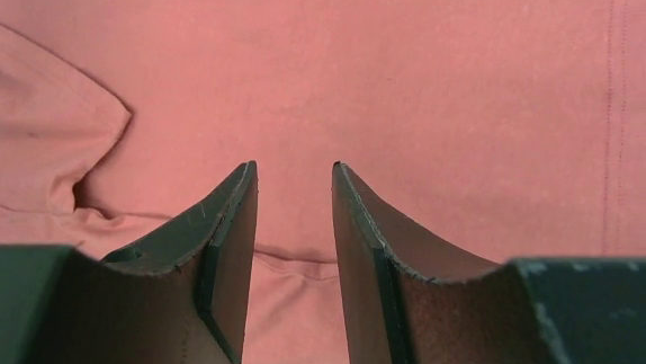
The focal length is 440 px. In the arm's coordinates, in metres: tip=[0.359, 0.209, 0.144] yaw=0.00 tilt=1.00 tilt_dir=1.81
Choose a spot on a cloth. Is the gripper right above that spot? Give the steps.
Cloth: at (447, 45)
Spot straight below the gripper: (368, 166)
Offset right in the image: about 0.048 m
Offset up in the image: about 0.070 m
Image right, in the arm's axes = (cos(yaw), sin(yaw)) = (cos(0.00), sin(0.00)) = (1.000, 0.000)
Image up, in the arm's axes = (-sin(yaw), cos(yaw)) = (0.000, 1.000)
Move = offset right * image right + offset up * image up = 0.048 * (1.000, 0.000) + 0.070 * (0.000, 1.000) = (0.048, 0.070) m
New position = tip + move = (0.359, 0.209) + (0.048, 0.070) = (0.407, 0.279) m
Distance to move = sqrt(0.048^2 + 0.070^2) = 0.085 m
Lined up (within 0.02 m)? 0.085 >= 0.02, so no
